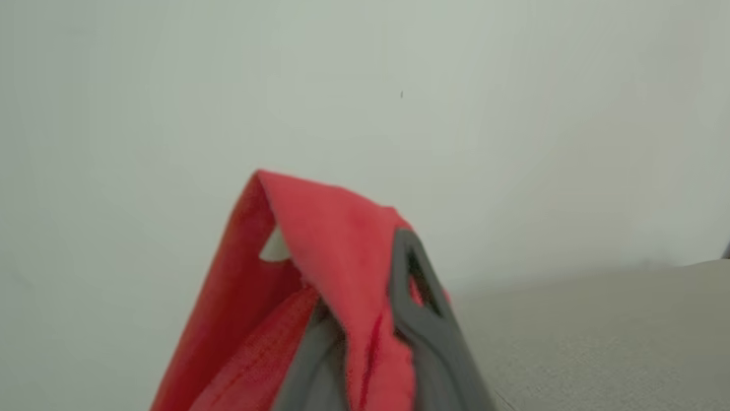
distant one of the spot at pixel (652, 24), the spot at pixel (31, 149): spot at pixel (652, 24)
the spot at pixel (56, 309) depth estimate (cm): 49.7
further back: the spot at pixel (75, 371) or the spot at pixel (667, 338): spot at pixel (667, 338)
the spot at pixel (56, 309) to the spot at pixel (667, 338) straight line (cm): 78.9
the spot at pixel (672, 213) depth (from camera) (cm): 110.5
